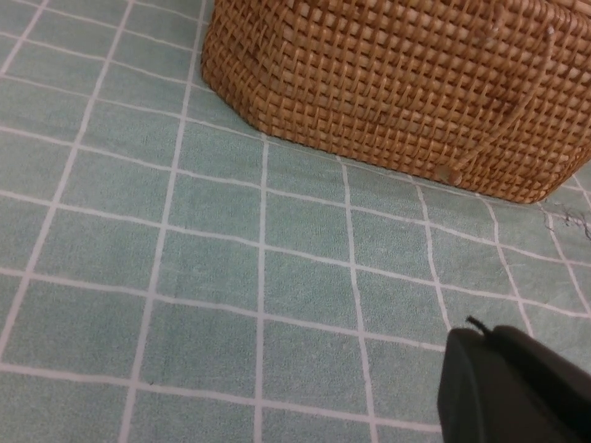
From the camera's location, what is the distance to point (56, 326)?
0.207 metres

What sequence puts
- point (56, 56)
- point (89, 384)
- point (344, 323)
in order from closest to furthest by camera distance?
point (89, 384) < point (344, 323) < point (56, 56)

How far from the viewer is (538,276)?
343mm

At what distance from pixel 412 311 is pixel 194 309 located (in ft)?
0.368

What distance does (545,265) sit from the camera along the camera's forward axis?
0.354 meters

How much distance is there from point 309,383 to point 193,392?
50 mm

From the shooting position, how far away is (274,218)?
11.59 inches

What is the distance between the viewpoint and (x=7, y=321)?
20.1cm

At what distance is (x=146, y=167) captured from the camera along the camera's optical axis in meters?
0.285

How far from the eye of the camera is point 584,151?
340 mm

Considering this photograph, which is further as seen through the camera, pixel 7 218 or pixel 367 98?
pixel 367 98

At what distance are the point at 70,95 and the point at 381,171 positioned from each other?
192mm

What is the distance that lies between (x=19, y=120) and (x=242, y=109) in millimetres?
125

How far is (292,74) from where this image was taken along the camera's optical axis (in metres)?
0.304

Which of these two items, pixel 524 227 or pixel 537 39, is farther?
pixel 524 227

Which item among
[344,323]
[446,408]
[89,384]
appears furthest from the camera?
[344,323]

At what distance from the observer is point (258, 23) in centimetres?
30.3

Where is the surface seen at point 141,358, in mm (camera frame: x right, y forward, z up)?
(-59, 211, -53)

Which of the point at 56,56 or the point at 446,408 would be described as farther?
the point at 56,56

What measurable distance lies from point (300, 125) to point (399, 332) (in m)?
0.136

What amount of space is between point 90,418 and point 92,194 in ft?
0.363

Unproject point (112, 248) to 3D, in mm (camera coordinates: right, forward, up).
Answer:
(-81, 241, -12)

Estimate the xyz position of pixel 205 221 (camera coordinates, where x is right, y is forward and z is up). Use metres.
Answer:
(-0.044, 0.274, 0.000)
